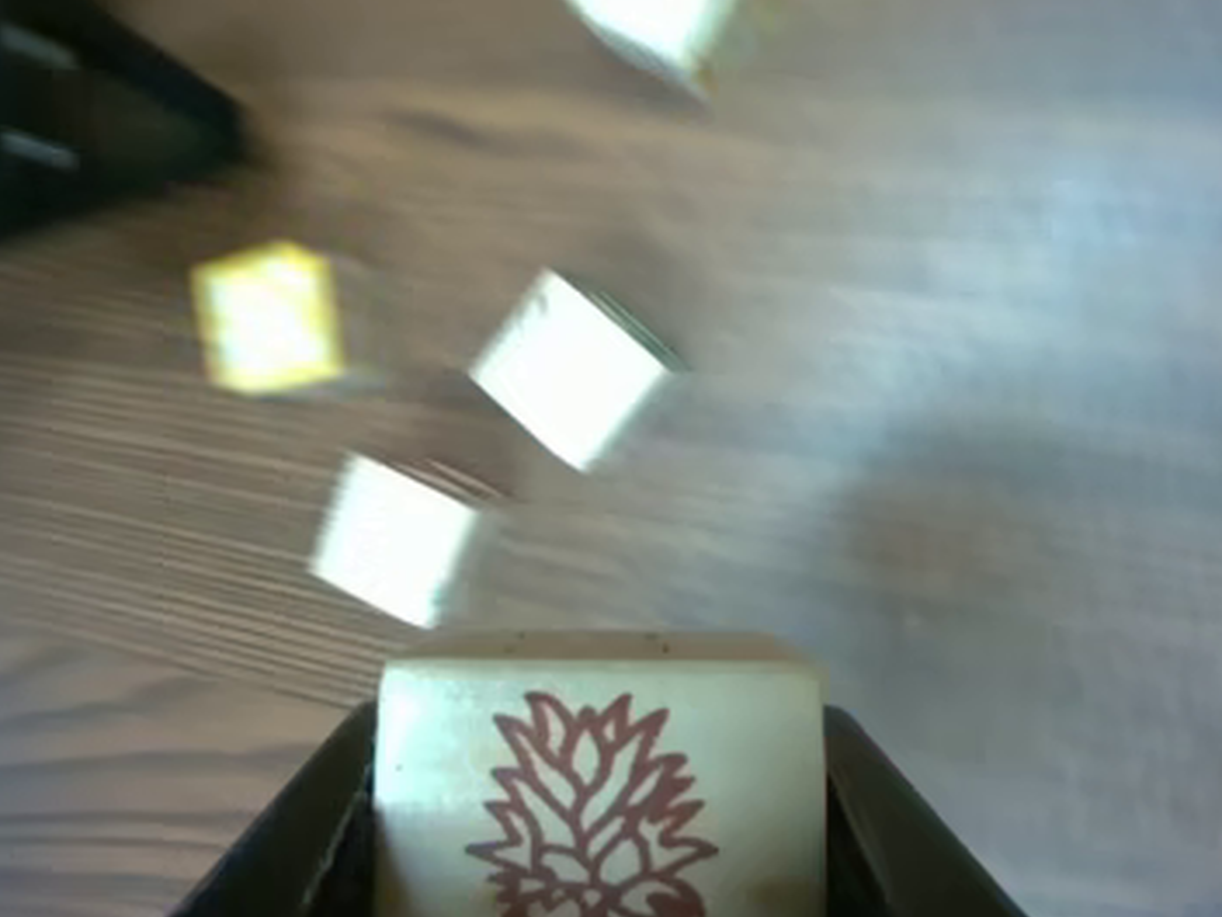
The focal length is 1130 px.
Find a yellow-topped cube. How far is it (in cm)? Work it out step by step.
Pixel: (272, 338)
Edges: (259, 247), (283, 390)
Apparent size = √((283 − 259)² + (390 − 247)²) = 145 px
Physical size ≈ 3.6 cm
Depth = focal length × physical size / apparent size = 1130 × 3.6 / 145 = 28.1 cm
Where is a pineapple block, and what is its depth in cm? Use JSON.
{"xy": [595, 758], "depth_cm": 8.3}
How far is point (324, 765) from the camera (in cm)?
8.0
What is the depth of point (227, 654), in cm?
30.4
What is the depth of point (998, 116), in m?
0.249
